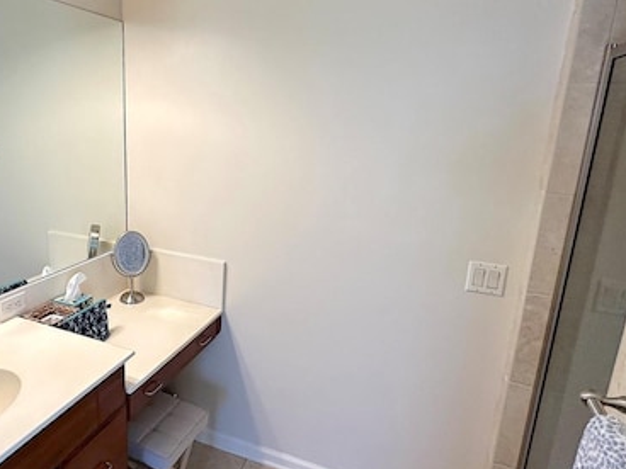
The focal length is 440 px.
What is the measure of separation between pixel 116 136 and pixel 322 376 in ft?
4.48

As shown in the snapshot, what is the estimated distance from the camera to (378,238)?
1.69 m

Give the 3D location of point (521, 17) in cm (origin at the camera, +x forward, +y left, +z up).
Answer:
(144, -59, 65)

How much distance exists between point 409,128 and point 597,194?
0.55 metres

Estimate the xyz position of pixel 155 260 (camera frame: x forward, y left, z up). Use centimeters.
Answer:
(193, 75, -12)

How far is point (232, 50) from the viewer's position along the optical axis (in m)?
1.63

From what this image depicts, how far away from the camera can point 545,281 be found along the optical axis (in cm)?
154

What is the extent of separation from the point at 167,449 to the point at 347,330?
817 millimetres

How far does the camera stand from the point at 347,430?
6.35 ft

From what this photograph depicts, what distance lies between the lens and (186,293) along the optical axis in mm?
1927

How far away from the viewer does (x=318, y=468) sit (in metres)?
2.01

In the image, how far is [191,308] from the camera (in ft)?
6.16

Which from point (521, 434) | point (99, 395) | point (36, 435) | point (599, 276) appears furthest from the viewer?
point (521, 434)

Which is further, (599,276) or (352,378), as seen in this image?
(352,378)

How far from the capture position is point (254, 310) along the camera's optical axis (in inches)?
74.0

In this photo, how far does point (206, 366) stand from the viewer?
2023 mm

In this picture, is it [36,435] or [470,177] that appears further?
[470,177]

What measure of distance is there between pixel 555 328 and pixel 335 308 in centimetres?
69

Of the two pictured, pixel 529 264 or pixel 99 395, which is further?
pixel 529 264

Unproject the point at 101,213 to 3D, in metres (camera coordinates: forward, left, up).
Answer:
(1.79, 0.95, 0.10)

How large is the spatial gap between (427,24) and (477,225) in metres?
0.68

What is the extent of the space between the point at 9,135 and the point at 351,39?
1.26 m

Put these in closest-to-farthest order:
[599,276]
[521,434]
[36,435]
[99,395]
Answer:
[36,435], [99,395], [599,276], [521,434]
